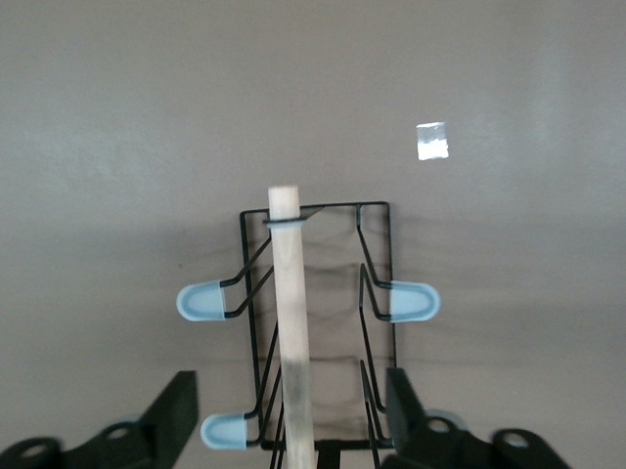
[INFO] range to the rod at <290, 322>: 170 mm
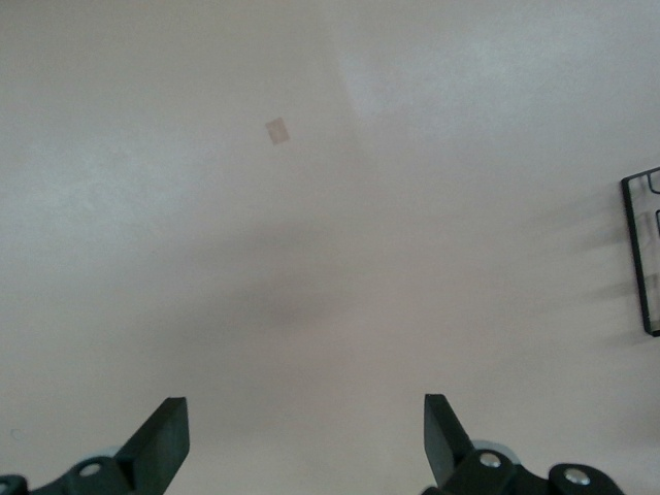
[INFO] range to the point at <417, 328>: 575 mm
